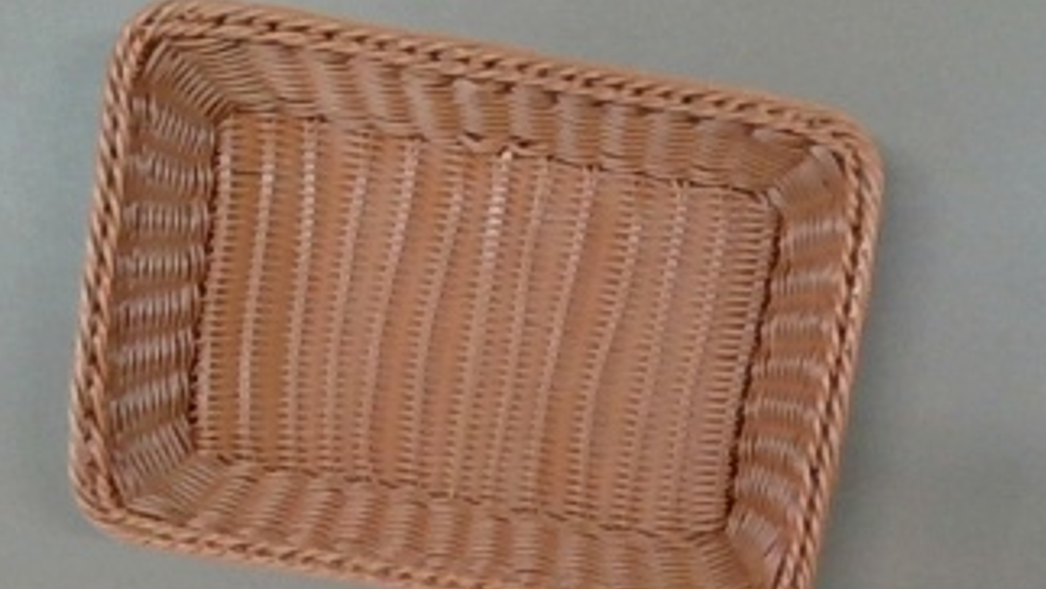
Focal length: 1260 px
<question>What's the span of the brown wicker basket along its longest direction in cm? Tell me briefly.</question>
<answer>Around 34.3 centimetres, longest side.</answer>
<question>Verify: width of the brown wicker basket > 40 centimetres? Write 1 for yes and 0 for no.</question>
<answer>0</answer>
